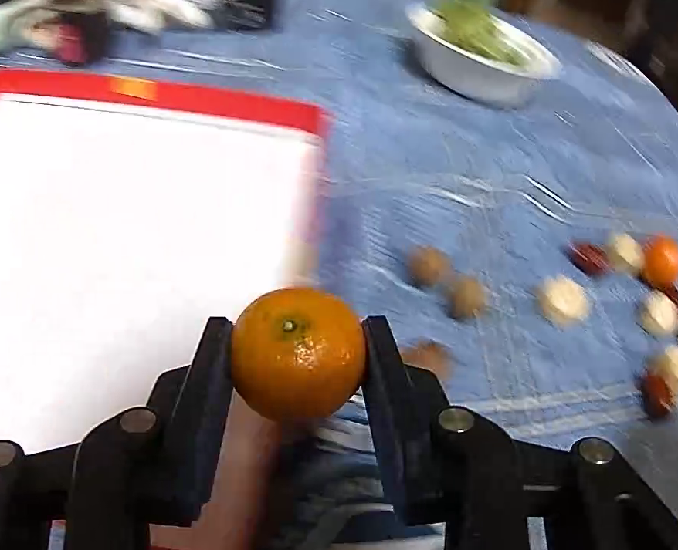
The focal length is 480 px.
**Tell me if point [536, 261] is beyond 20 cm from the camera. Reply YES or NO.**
YES

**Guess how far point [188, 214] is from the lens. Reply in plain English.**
Its depth is about 24.7 cm.

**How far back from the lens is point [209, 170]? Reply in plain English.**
About 27.4 cm.

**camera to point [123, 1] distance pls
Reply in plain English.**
That's 34.6 cm.

